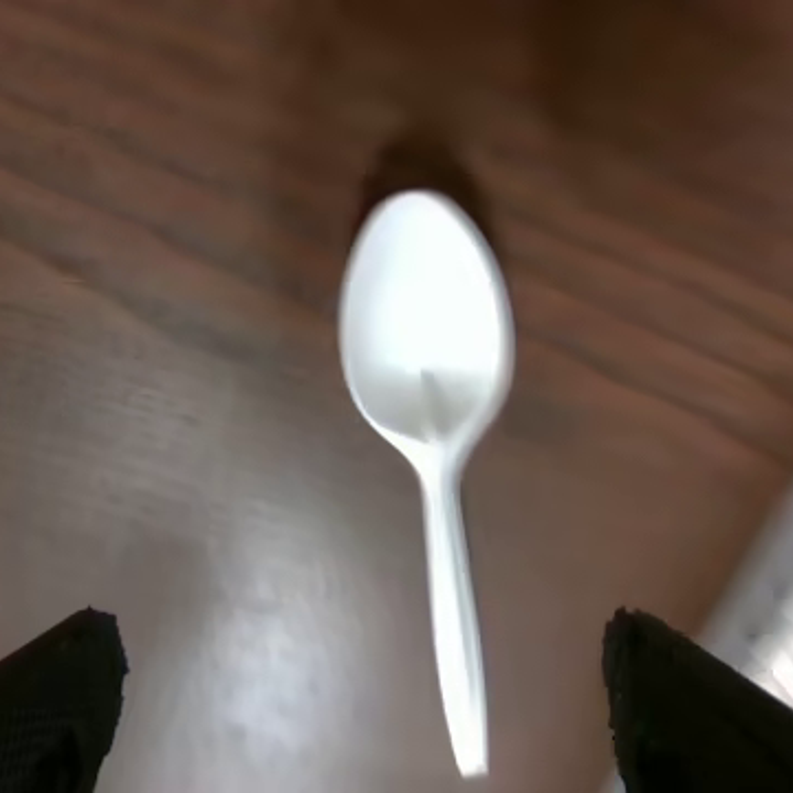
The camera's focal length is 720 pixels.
1. Checking alignment with the spoon at pixel (432,419): does the arm go left or right?
right
2. Estimate the distance between the camera and the spoon at pixel (432,419). (in mm) Leave out the unit.
173
